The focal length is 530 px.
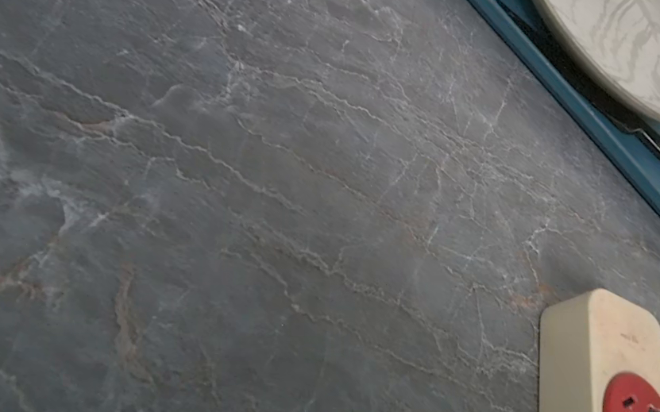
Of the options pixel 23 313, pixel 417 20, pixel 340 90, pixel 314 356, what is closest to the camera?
pixel 23 313

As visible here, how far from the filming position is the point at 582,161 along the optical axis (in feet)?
0.891

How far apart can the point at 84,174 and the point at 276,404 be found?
0.083 m

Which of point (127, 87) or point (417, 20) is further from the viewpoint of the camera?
point (417, 20)

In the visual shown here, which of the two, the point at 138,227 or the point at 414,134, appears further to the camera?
the point at 414,134

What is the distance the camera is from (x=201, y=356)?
0.536 feet

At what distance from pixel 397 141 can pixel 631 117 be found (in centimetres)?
17.7

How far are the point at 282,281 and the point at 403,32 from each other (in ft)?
0.435

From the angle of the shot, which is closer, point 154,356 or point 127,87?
point 154,356

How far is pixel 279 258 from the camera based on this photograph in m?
0.183

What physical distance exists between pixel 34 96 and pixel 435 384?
0.149 m

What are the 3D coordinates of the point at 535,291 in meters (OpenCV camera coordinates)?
(0.091, 0.036, 0.221)

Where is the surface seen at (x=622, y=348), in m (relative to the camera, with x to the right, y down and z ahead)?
(0.114, 0.052, 0.190)

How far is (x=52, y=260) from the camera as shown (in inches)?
6.28

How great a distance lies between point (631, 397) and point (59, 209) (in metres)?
0.193

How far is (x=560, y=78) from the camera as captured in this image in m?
0.268

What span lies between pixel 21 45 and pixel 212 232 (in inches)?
2.93

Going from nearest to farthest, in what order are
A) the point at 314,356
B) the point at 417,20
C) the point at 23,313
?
the point at 23,313 → the point at 314,356 → the point at 417,20

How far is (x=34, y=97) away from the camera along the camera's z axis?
17.5cm

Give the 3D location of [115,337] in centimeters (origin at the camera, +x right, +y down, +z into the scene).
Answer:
(-5.3, 3.2, 15.8)

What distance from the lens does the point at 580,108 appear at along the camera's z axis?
0.887 feet

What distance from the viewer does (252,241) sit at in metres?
0.182

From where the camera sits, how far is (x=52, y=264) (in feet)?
0.523
